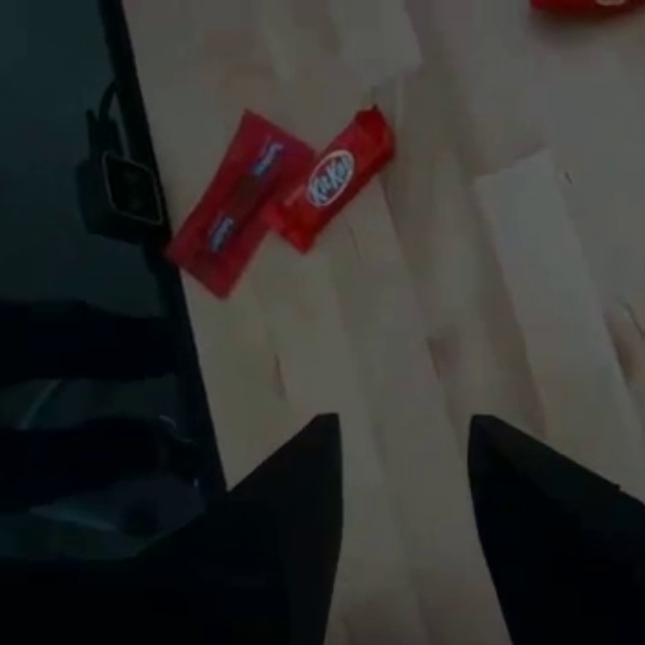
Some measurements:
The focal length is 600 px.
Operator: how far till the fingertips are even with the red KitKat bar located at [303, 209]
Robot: 266 mm more.
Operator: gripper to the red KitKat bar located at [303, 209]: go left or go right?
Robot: Left, judging by the image.
